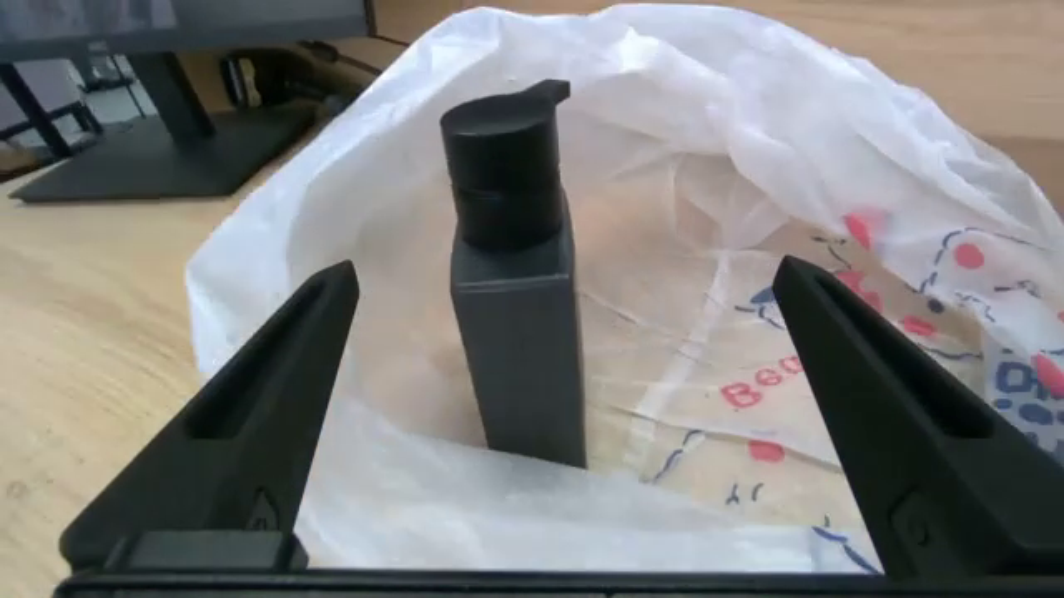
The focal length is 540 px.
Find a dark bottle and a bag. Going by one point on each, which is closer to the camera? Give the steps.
Dark bottle: pixel (516, 251), depth ≈ 15.1 cm
Bag: pixel (752, 150), depth ≈ 27.3 cm
Compare the depths: 15.1 < 27.3
Answer: dark bottle
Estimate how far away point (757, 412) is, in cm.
22.7
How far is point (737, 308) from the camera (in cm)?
27.7
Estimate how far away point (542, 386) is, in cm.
16.5
